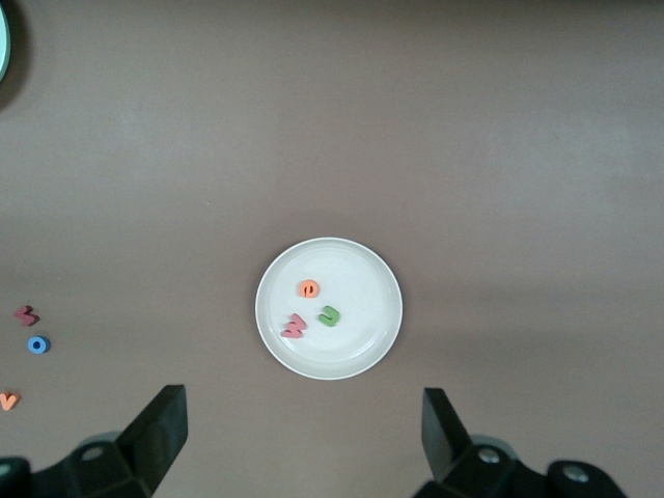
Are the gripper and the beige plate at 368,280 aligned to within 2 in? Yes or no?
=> No.
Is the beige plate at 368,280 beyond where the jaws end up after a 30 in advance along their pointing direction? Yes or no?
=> No.
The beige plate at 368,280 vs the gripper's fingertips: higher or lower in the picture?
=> Higher.
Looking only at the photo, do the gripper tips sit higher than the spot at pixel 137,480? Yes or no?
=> Yes.
